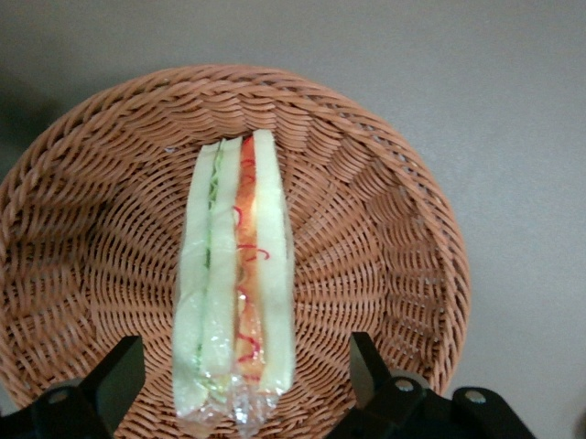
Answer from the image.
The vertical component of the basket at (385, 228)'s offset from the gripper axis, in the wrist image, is 4 centimetres up.
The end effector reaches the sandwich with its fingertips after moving 1 centimetre to the left, 3 centimetres up and 0 centimetres back.
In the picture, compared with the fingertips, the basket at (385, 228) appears higher.
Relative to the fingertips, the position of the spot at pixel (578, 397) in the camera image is lower.
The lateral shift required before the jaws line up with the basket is 7 centimetres to the right.
